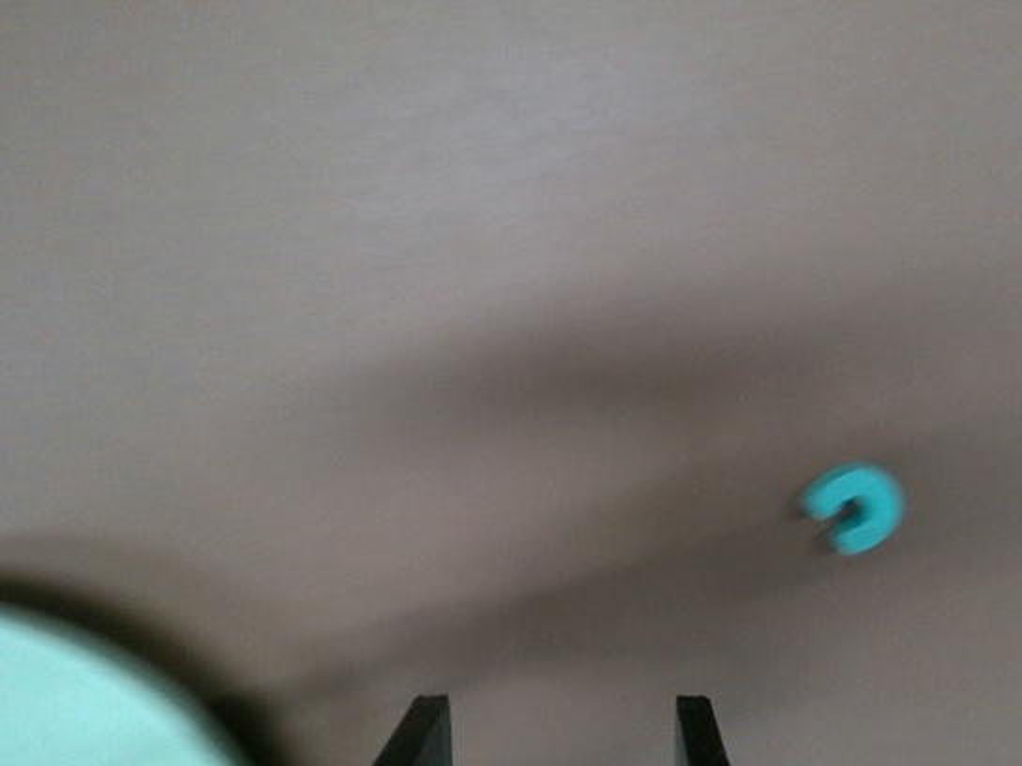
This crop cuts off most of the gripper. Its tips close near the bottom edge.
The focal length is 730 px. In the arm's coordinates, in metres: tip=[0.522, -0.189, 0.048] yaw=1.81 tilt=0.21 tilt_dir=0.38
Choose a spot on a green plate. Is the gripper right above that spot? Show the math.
Green plate: at (77, 723)
Where the gripper would land: (566, 611)
Gap right in the picture ≈ -0.146 m
Gap up in the picture ≈ -0.027 m
Picture right, in the arm's axes = (cos(yaw), sin(yaw)) = (cos(1.81), sin(1.81)) = (-0.237, 0.972)
Picture up, in the arm's axes = (-sin(yaw), cos(yaw)) = (-0.972, -0.237)
Move = gap right × picture right + gap up × picture up = -0.146 × (-0.237, 0.972) + (-0.027) × (-0.972, -0.237) = (0.061, -0.136) m
Target = tip + move = (0.522, -0.189) + (0.061, -0.136) = (0.583, -0.325) m
Length of the move = √(0.061² + (-0.136)²) = 0.149 m
Lined up (within 0.02 m)? 0.149 ≥ 0.02, so no
